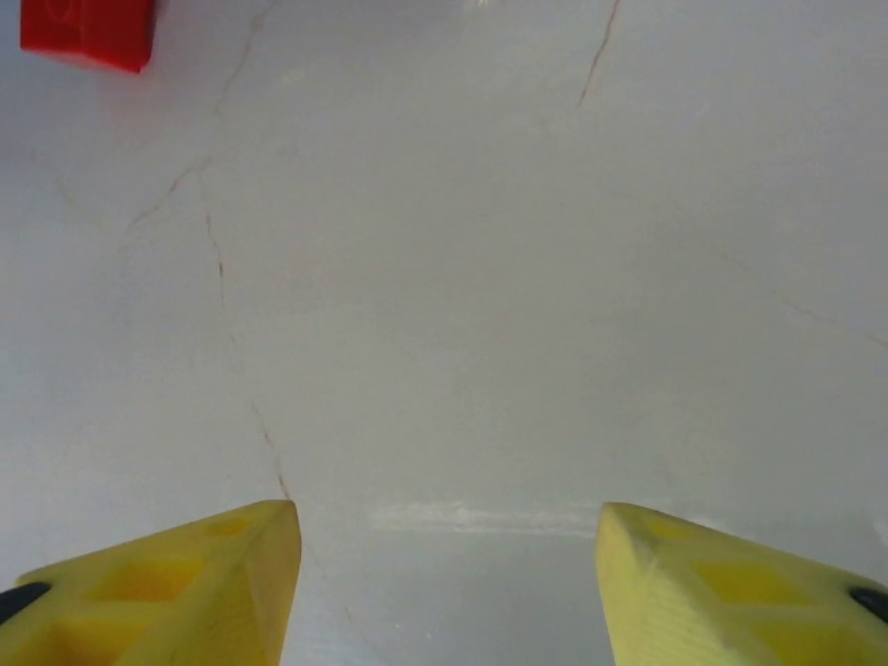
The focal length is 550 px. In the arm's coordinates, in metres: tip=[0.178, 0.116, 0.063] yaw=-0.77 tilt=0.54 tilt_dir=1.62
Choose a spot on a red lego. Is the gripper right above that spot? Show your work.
Red lego: at (106, 33)
Spot straight below the gripper: (529, 443)
Gap right in the picture: about -0.129 m
Gap up in the picture: about 0.117 m
Picture right, in the arm's axes = (cos(yaw), sin(yaw)) = (cos(-0.77), sin(-0.77)) = (0.718, -0.696)
Picture up, in the arm's axes = (-sin(yaw), cos(yaw)) = (0.696, 0.718)
Move = gap right * picture right + gap up * picture up = -0.129 * (0.718, -0.696) + 0.117 * (0.696, 0.718) = (-0.011, 0.174) m
Goal = tip + move = (0.178, 0.116) + (-0.011, 0.174) = (0.167, 0.290) m
Length of the move = sqrt((-0.011)^2 + 0.174^2) = 0.174 m
Lined up (within 0.02 m)? 0.174 >= 0.02, so no
